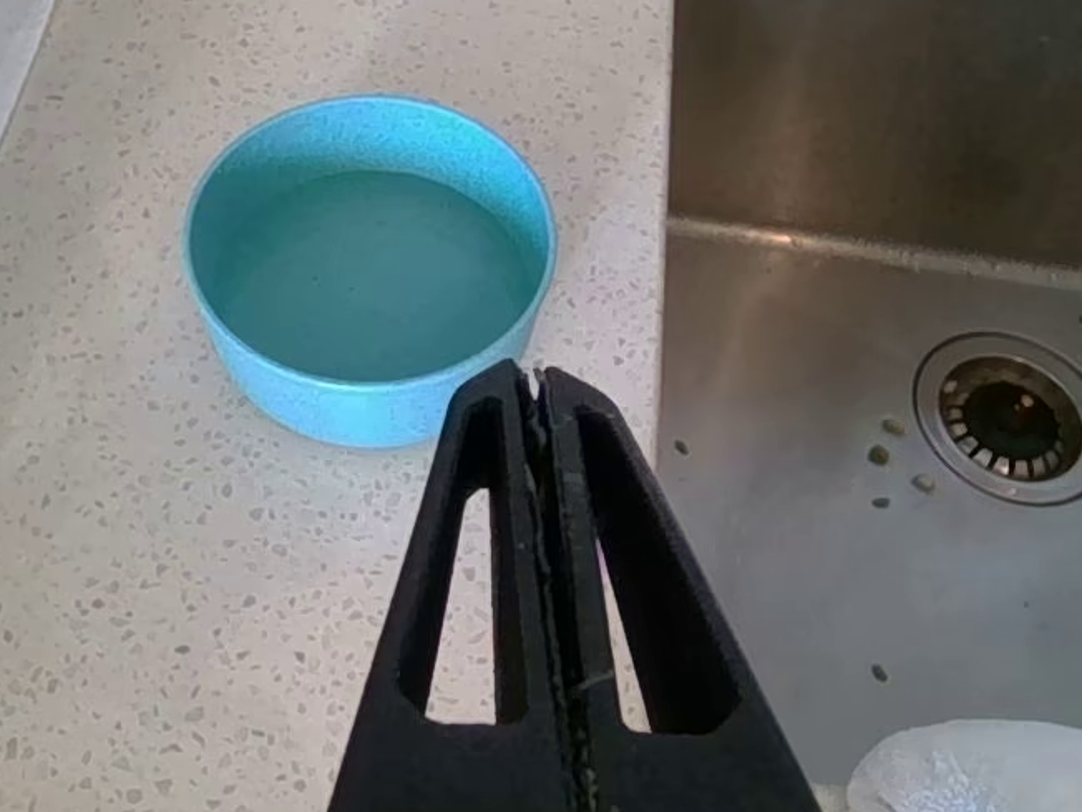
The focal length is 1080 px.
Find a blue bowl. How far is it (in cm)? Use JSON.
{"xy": [370, 249], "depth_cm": 37.0}
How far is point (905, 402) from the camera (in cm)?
54.7
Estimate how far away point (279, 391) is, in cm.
32.7
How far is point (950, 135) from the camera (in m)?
0.527
